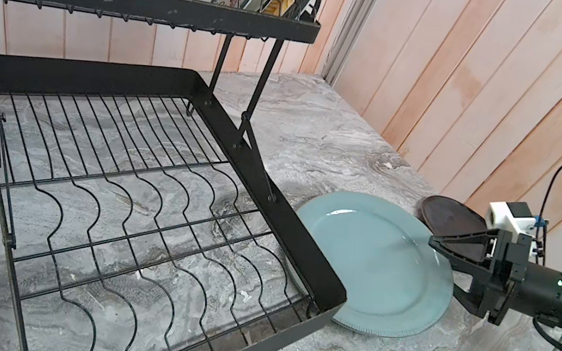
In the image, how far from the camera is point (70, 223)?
39.9cm

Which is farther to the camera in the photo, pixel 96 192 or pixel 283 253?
pixel 283 253

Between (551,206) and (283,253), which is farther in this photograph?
(551,206)

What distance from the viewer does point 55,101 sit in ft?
1.706

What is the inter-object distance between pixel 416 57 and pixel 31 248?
804mm

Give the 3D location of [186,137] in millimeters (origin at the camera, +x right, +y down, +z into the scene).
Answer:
(-147, -53, 581)

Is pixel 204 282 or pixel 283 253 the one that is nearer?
pixel 204 282

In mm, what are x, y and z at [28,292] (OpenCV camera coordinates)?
(-230, 100, 332)

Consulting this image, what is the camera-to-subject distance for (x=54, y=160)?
0.447 meters

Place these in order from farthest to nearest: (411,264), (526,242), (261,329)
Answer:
(411,264) > (526,242) > (261,329)

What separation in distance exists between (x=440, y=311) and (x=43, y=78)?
0.582m

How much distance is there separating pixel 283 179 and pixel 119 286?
0.304 m

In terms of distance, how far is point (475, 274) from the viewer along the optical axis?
0.441m

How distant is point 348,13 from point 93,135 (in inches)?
26.65

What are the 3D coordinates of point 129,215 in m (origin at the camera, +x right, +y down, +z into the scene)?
(-0.178, 0.045, 0.434)

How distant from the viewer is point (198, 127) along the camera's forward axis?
0.611 m

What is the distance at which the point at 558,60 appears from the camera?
68.3 cm

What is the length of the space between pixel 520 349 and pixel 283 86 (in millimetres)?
615

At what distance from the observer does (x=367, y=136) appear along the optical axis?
0.835 meters

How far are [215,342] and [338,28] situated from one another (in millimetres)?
788

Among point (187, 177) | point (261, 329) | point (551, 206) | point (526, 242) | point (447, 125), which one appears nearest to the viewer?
point (261, 329)

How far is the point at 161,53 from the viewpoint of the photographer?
70.5cm

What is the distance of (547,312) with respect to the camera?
0.420 m
